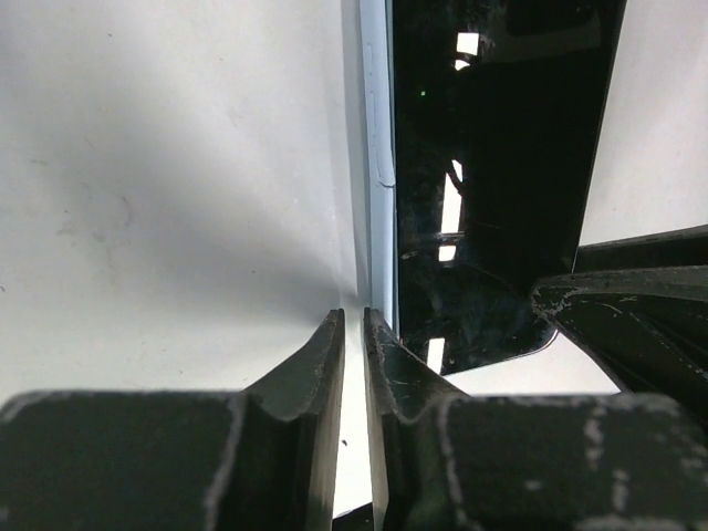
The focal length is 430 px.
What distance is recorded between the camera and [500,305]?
0.157 metres

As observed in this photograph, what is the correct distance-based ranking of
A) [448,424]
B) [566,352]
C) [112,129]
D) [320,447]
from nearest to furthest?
[448,424] → [320,447] → [112,129] → [566,352]

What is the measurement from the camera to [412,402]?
0.234 ft

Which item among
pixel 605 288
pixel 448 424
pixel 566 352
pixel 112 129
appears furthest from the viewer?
pixel 566 352

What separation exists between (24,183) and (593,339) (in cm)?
16.2

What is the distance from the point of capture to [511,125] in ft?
0.428

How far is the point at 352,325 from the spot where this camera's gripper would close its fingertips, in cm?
0.6

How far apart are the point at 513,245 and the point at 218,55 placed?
10.9 cm

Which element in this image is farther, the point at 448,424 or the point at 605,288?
the point at 605,288

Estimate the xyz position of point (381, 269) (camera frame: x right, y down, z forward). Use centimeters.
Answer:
(0.9, 0.2, 14.0)

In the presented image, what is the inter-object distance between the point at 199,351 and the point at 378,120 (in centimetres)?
8.8

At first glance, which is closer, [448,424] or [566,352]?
[448,424]

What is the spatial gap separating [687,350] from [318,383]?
10.3 cm

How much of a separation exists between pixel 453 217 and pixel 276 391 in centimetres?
8.3

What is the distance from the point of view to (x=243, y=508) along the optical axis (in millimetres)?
37

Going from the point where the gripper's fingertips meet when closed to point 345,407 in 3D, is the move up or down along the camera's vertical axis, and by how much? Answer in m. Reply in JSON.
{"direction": "down", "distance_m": 0.039}

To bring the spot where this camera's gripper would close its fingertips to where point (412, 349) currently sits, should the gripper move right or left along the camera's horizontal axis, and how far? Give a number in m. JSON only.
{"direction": "right", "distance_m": 0.023}

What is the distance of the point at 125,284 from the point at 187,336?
0.024 m

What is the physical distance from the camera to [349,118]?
12.3 centimetres

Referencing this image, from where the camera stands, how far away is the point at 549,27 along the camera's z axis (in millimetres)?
123

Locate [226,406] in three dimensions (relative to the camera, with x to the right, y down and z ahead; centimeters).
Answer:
(-1.0, 1.1, 3.3)

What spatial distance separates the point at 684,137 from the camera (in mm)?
188

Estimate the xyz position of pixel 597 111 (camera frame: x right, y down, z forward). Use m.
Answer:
(0.083, -0.051, 0.142)

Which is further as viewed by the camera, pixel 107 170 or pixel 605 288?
pixel 605 288

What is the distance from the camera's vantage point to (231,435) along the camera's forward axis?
0.033 metres

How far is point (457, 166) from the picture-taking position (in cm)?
12.9

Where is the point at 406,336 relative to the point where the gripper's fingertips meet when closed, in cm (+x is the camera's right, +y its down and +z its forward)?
(2.1, 0.8, 0.1)
